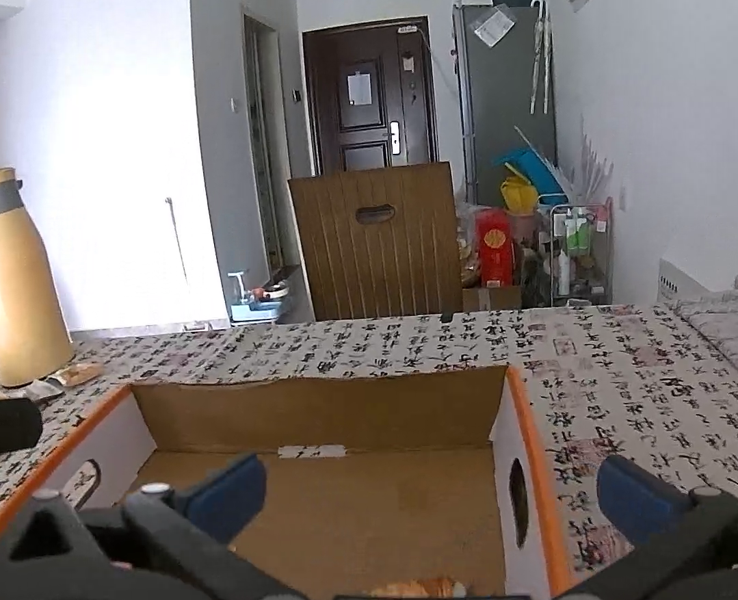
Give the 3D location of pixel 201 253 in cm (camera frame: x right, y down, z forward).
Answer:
(-96.7, -27.5, 282.1)

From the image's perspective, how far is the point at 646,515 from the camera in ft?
0.29

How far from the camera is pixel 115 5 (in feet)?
7.87

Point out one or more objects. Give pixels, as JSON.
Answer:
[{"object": "golden-brown snack", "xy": [422, 588]}]

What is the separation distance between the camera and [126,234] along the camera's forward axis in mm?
2834

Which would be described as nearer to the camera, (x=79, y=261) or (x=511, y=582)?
(x=511, y=582)

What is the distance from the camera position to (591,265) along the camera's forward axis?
1923 mm

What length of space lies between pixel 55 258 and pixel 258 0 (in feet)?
7.85

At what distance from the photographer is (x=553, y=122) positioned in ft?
9.03

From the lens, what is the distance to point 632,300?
1685mm

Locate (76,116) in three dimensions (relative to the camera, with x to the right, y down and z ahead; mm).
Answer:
(-1833, -1149, 2637)

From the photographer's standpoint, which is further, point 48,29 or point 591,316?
point 48,29

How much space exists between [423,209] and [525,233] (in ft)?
3.64

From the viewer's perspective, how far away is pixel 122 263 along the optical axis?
2900 millimetres

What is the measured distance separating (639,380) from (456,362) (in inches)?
7.59

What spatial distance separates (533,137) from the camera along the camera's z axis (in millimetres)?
2805

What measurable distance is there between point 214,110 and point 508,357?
2802 mm

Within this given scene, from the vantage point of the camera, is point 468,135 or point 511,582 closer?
point 511,582
